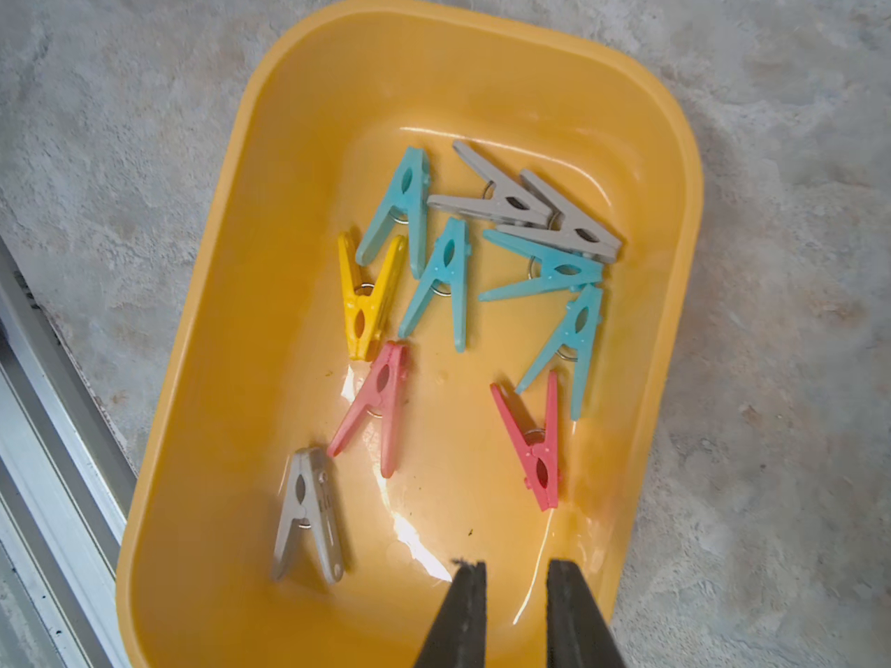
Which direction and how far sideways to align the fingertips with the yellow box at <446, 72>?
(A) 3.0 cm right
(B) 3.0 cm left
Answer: B
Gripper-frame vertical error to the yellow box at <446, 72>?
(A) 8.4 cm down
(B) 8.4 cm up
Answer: B
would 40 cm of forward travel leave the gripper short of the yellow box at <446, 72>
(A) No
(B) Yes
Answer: A
